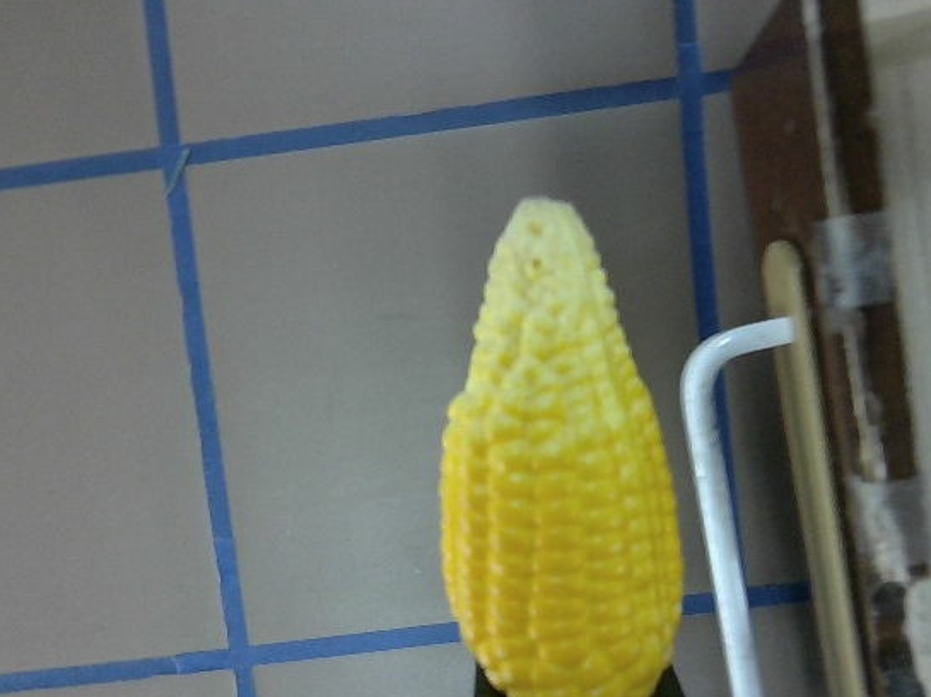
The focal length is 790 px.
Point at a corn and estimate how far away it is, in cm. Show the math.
Location: (562, 559)
Endpoints: (443, 510), (674, 504)
Size in pixels = √((674 − 443)² + (510 − 504)²) = 231 px
Actual size ≈ 4.0 cm
Distance = focal length × actual size ÷ size in pixels = 790 × 4.0 ÷ 231 = 13.7 cm
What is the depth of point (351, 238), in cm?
37.5
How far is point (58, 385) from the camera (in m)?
0.386
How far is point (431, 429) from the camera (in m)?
0.380
